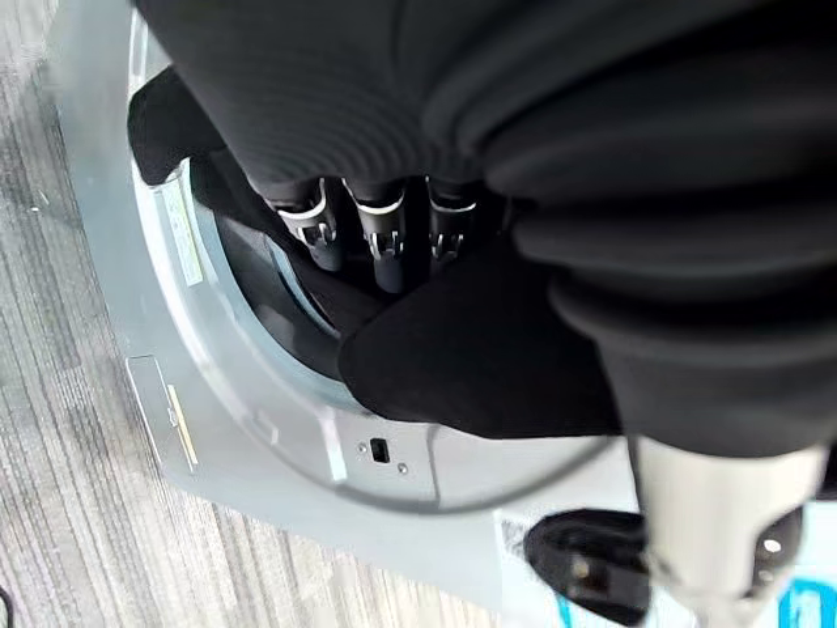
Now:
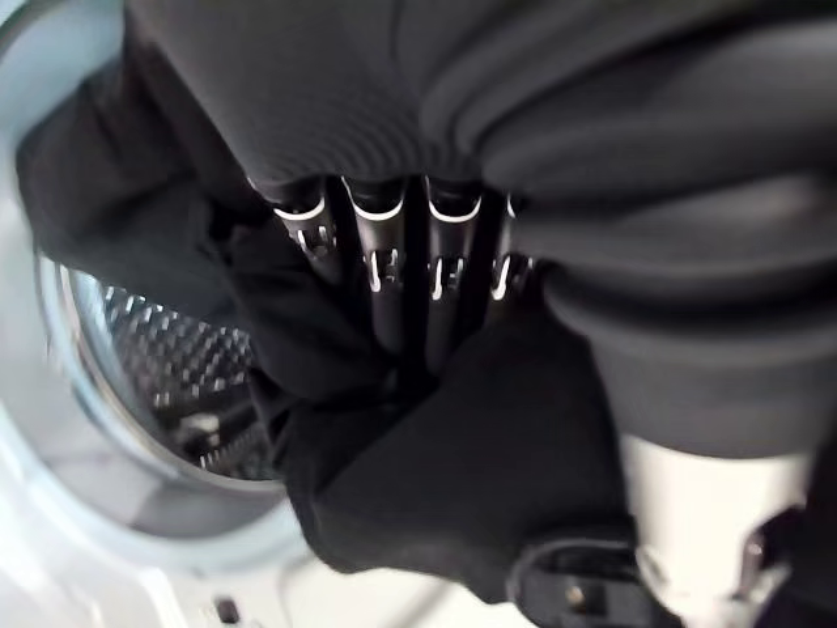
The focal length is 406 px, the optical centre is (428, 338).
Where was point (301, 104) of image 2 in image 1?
on the gripper
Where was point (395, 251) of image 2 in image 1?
on the gripper
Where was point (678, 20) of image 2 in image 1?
on the gripper
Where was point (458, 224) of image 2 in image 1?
on the gripper
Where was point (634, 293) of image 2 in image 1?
on the gripper
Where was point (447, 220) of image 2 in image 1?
on the gripper
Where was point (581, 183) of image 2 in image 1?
on the gripper
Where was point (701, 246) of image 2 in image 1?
on the gripper
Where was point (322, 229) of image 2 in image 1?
on the gripper
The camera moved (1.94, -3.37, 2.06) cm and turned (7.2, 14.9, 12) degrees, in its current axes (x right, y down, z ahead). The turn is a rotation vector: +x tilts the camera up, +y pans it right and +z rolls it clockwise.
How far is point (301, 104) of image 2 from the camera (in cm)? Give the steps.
In image 1: it moves with the camera, so can't triangulate
Estimated depth ≈ 6.8 cm
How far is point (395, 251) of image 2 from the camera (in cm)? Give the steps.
In image 1: it moves with the camera, so can't triangulate
Estimated depth ≈ 10.6 cm
